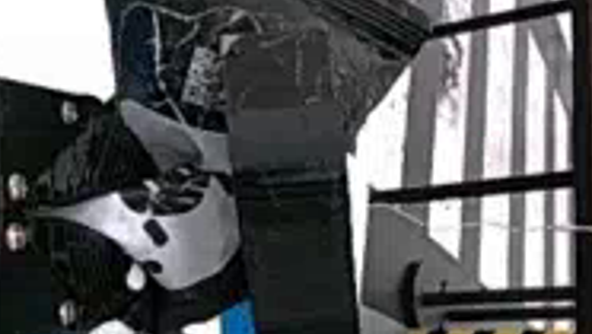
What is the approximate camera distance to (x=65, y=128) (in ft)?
0.580

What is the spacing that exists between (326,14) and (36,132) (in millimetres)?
77

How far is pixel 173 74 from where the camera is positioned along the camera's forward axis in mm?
181

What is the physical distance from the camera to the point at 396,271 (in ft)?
8.783

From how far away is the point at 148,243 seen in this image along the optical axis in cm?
18.3

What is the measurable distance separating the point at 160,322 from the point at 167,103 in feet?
0.199

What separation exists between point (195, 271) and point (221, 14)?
68mm

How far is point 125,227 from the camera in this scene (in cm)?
18.1

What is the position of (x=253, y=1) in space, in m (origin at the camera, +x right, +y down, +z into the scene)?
(-0.010, -0.042, 0.179)

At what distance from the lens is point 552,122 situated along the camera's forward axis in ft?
17.957

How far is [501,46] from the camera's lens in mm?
4446

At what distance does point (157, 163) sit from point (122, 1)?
0.042 m

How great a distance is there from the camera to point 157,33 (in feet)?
0.593

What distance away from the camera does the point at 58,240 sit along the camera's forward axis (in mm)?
173

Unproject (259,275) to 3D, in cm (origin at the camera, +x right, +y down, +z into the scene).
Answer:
(-0.8, 2.6, 16.4)

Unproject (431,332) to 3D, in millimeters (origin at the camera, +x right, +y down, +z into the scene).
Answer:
(528, 645, 2610)
